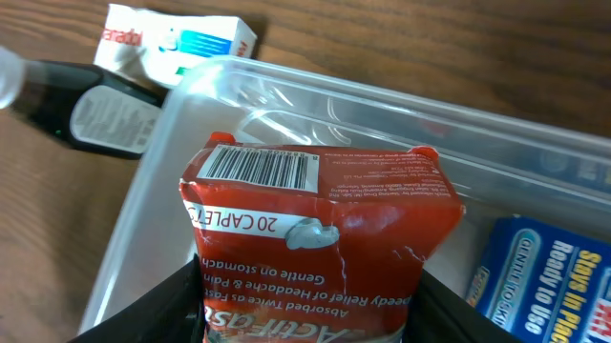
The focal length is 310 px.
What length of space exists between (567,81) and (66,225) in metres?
0.345

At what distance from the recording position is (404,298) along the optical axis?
0.080 metres

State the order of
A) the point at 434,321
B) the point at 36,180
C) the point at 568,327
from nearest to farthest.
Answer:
the point at 434,321 → the point at 568,327 → the point at 36,180

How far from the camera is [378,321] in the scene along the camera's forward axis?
82 millimetres

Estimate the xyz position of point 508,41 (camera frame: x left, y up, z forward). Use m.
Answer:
(-0.109, 0.068, 0.162)

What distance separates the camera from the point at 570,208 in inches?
5.57

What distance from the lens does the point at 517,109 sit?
0.511 ft

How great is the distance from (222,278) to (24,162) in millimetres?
302

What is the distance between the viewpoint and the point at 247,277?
0.257 ft

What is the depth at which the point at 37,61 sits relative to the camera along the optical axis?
0.154 meters

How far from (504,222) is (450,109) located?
65mm

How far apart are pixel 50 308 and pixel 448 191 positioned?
0.986 ft

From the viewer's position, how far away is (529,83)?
0.156 m

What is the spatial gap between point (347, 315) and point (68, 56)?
328mm

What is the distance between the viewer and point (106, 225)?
0.232 m

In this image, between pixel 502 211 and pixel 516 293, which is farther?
pixel 502 211

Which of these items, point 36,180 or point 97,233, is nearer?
point 97,233

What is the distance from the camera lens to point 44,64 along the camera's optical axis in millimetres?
155

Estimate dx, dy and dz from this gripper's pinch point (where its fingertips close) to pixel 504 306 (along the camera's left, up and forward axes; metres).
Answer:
(-0.077, -0.017, 0.023)

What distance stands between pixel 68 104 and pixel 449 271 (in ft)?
0.703

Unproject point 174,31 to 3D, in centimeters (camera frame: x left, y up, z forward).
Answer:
(7.9, 8.5, 18.9)

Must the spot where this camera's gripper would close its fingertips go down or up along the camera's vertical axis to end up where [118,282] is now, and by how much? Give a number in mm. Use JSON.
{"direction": "down", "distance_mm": 44}

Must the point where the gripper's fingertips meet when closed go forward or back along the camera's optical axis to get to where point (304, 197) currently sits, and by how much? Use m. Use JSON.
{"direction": "back", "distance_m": 0.022}

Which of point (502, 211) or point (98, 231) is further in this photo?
point (98, 231)

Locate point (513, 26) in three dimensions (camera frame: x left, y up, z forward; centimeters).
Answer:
(-11.1, 7.6, 16.2)

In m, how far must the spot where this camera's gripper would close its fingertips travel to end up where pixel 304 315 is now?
0.013

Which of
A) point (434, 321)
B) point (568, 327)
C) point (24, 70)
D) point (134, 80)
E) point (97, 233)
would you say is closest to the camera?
point (434, 321)
